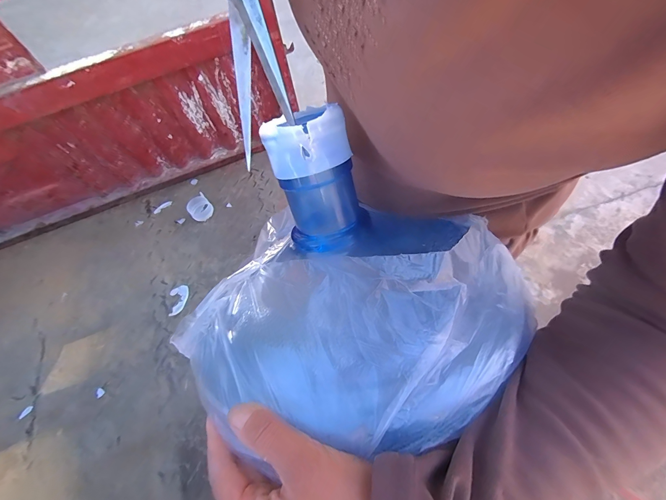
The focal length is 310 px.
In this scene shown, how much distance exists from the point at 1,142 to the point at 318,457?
90.4 cm

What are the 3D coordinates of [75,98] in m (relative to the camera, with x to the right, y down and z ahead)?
(-0.523, -0.308, 0.633)

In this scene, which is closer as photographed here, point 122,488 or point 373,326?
point 373,326

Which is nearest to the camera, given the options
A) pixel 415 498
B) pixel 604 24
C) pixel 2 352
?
pixel 604 24

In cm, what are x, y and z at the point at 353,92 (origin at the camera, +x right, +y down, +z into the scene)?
(1.2, -9.2, 18.2)

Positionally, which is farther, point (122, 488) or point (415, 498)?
point (122, 488)

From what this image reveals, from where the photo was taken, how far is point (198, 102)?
2.521ft

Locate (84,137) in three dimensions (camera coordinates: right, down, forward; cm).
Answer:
(-57.0, -25.8, 71.5)

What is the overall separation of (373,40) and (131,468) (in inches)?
27.40

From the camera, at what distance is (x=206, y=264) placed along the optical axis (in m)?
0.732

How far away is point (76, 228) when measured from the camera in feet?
2.681

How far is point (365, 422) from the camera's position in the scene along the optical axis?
0.157 m

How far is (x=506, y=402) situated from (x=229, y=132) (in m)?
0.867

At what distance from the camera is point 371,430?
0.508 feet

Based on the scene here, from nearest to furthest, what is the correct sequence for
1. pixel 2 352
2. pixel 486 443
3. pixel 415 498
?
pixel 415 498 < pixel 486 443 < pixel 2 352

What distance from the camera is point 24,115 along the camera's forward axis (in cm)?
61.9

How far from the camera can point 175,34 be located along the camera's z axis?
0.624 m

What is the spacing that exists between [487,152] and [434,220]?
0.120 meters

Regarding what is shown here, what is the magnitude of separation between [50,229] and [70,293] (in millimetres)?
232

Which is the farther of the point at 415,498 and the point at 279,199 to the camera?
the point at 279,199

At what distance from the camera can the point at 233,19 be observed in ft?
0.583

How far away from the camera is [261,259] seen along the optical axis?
249mm

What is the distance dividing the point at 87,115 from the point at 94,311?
429mm
